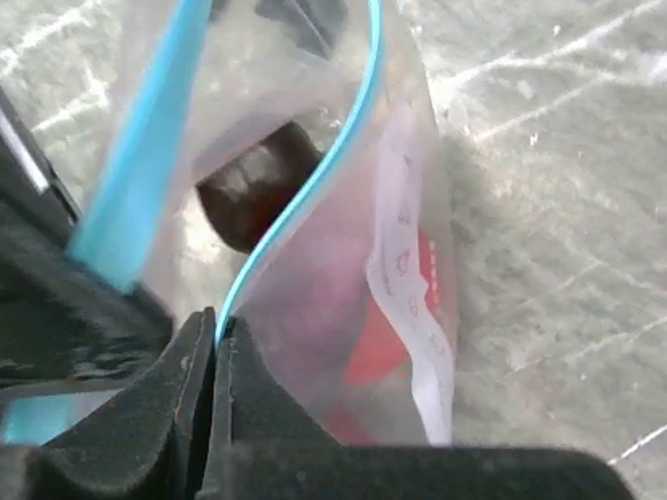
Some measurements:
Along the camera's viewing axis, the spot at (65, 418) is 13.7 cm out.
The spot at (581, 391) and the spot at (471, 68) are 15.2 cm apart.
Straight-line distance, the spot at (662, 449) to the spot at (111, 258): 25.8 cm.
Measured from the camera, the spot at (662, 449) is 30.1 cm away.
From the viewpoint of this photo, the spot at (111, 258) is 12.7 cm away.
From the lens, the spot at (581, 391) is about 31.1 cm away.
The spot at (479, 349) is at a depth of 32.5 cm.
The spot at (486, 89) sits 33.1 cm from the camera.
